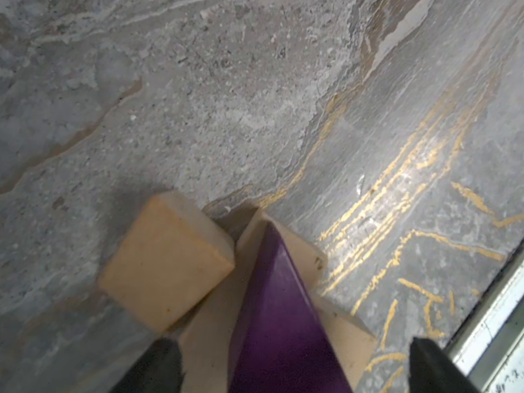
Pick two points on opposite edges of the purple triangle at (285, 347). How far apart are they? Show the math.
Real size ≈ 2.6 cm
Opposite edges: (228, 373), (323, 330)
Apparent size = √((323 − 228)² + (373 − 330)²) = 104 px
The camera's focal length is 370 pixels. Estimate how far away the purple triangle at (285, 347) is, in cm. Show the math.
Distance from the camera = focal length × real size / apparent size = 370 × 2.6 / 104 = 9.2 cm
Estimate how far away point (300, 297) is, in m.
0.10
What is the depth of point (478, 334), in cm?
15.1
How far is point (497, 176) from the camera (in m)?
0.16
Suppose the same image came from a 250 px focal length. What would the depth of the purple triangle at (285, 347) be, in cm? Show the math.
Distance from the camera = focal length × real size / apparent size = 250 × 2.6 / 104 = 6.2 cm
